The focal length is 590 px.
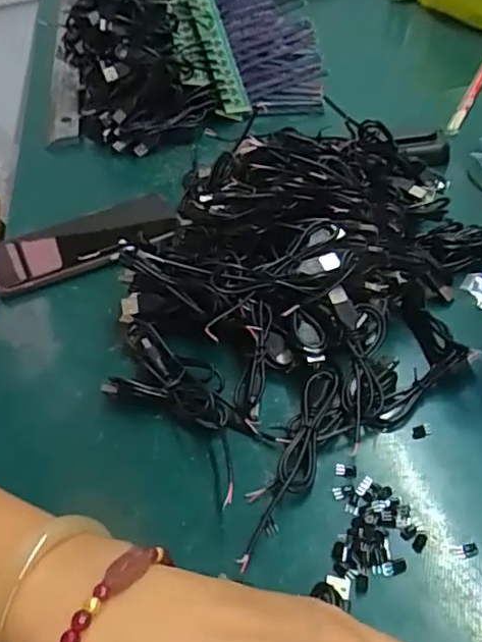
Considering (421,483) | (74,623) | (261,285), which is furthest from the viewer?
(261,285)

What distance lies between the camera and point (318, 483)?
0.34 m

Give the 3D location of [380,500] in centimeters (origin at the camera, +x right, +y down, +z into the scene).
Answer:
(7.7, 10.0, 32.1)

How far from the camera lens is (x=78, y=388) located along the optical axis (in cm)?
41.1

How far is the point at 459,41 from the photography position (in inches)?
32.47

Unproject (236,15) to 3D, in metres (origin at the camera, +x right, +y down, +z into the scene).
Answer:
(-0.004, -0.349, 0.678)

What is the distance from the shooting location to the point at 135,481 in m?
0.36

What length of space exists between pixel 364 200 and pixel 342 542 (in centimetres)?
24.6

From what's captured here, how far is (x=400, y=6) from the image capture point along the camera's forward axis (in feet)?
2.85

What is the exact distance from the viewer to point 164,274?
421mm

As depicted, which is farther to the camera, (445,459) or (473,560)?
(445,459)

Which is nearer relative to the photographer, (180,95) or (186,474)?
(186,474)

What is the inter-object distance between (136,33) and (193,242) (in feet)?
1.02

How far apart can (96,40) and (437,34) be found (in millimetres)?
481

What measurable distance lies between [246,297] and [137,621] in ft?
0.79

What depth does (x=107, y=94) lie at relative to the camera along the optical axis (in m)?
0.65

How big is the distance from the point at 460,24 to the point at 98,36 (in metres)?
0.48

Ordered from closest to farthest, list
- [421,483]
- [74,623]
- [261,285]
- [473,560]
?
1. [74,623]
2. [473,560]
3. [421,483]
4. [261,285]

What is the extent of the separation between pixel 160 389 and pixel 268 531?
11.4cm

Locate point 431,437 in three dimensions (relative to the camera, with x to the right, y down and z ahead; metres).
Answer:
(0.115, 0.071, 0.349)

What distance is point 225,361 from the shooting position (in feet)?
1.34

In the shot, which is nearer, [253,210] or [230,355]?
[230,355]

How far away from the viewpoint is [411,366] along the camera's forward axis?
1.239 feet
